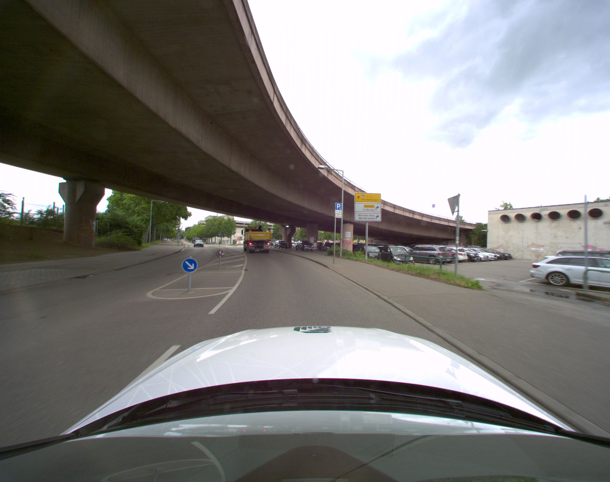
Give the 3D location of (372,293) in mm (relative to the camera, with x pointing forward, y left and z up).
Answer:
(6296, -1758, -1453)

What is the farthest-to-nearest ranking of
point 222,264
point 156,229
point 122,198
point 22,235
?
1. point 156,229
2. point 122,198
3. point 22,235
4. point 222,264

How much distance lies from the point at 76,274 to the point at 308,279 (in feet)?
34.4

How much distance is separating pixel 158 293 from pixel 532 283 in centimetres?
1529

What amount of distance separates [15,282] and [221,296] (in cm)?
812

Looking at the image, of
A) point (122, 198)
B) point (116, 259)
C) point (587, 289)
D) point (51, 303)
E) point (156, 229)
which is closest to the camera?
point (51, 303)

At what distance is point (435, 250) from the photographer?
65.4ft

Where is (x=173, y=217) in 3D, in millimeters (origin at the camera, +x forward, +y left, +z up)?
(55737, 33084, 5393)

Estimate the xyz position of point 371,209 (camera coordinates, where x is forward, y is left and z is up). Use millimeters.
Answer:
(16689, -4585, 2172)

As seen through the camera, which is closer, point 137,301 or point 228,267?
point 137,301

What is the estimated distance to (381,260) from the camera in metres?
14.9

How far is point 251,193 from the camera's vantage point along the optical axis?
21600mm

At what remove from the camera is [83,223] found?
807 inches

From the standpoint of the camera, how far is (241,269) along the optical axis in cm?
1204

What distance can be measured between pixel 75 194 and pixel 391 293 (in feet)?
89.6

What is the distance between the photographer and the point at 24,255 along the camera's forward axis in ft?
46.4

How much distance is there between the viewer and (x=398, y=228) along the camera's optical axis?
4381cm

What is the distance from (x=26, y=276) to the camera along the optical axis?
9127 millimetres

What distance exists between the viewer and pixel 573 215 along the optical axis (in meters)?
31.5

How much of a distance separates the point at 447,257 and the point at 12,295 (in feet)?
78.9

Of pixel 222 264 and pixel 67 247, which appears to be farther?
pixel 67 247

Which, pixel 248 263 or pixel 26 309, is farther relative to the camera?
pixel 248 263

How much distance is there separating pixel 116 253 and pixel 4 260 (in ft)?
26.3
